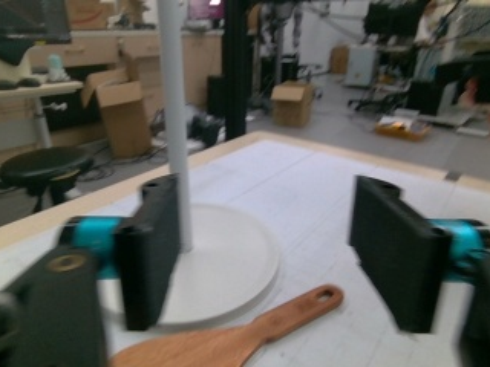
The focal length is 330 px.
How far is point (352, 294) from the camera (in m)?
0.321
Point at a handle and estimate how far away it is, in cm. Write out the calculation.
Pixel: (291, 315)
Opposite edges: (293, 300), (304, 324)
Apparent size = sqrt((304 - 293)**2 + (324 - 300)**2) = 26 px
Real size ~ 2.2 cm
Depth = focal length * real size / apparent size = 330 * 2.2 / 26 = 27.9 cm
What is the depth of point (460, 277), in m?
0.071
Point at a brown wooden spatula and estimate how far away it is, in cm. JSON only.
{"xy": [224, 347], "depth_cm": 26.3}
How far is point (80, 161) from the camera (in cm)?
118.2
